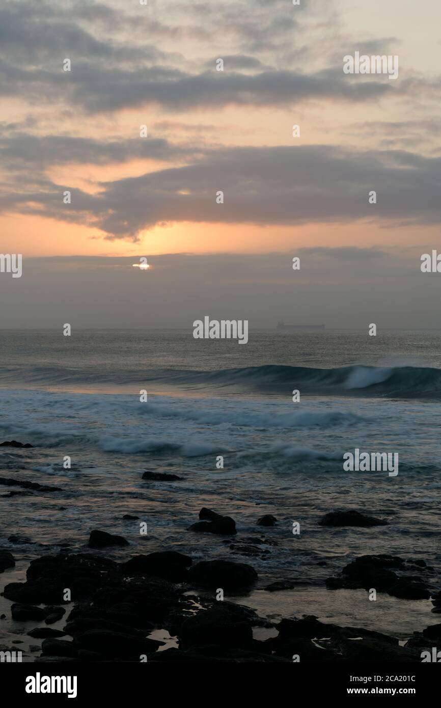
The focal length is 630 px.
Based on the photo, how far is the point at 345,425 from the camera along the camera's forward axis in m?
28.1

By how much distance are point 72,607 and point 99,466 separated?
1110 centimetres

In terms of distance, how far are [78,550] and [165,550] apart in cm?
164

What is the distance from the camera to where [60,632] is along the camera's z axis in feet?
27.2

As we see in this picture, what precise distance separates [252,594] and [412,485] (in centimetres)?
846

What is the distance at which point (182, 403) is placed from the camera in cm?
3688

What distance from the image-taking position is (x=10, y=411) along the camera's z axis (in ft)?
110

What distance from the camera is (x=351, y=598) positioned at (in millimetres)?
9641

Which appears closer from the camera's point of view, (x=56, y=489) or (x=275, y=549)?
(x=275, y=549)

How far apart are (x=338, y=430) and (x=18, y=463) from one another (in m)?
13.3

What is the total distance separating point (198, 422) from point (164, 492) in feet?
43.2

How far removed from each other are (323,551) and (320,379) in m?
43.6

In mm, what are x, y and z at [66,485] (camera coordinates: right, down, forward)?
(-4232, 3629, 17422)

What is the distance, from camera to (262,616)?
8.97 meters

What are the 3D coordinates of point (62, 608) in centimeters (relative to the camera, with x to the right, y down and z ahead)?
(-228, 367, 910)

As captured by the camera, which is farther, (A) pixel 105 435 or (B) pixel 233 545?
(A) pixel 105 435

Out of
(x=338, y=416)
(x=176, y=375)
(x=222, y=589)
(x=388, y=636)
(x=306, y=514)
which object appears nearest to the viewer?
(x=388, y=636)

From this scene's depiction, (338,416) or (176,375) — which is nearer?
(338,416)

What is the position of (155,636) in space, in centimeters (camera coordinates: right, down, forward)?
(-86, 372, 833)

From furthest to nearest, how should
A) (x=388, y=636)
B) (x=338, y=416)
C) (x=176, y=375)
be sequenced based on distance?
(x=176, y=375) > (x=338, y=416) > (x=388, y=636)

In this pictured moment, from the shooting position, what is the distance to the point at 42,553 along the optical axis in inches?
461

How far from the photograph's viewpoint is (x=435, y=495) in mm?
15742

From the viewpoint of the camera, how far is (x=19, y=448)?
934 inches
